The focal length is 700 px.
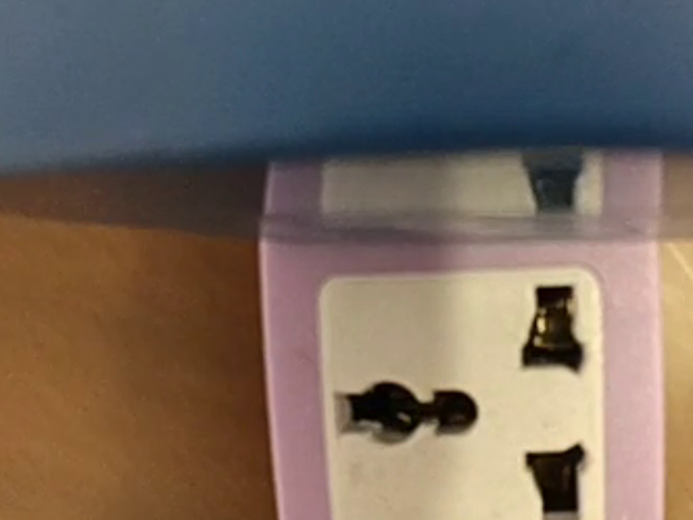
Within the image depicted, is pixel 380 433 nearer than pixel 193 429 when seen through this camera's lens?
Yes

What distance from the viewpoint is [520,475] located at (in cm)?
7.9

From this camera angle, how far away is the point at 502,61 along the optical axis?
0.032 meters

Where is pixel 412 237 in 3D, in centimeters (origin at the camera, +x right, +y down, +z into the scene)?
(0.8, -0.3, 8.0)

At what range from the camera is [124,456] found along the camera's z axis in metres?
0.125

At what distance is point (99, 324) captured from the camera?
126mm

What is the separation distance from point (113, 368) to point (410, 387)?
6.7 cm

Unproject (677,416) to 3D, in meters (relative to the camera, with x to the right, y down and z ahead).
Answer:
(0.054, 0.027, 0.105)

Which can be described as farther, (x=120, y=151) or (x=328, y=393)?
(x=328, y=393)

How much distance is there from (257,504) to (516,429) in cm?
5.9

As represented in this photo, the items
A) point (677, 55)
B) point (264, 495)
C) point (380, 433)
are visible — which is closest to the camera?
point (677, 55)

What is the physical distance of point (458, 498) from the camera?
0.080 m

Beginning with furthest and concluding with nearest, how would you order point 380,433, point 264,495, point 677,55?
point 264,495 → point 380,433 → point 677,55

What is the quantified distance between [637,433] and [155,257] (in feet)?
0.280

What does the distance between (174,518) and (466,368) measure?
0.072 metres

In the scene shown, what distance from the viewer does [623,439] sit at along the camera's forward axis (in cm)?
7.6

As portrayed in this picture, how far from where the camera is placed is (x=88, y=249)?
0.414ft

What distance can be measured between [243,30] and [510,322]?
0.054 metres

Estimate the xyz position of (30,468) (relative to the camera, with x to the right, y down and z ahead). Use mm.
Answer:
(-65, 42, 130)

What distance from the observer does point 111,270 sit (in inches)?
4.93

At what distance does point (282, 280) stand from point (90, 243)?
0.186 feet

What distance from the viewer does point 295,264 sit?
0.281 feet

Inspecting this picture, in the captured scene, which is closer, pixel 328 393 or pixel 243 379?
pixel 328 393
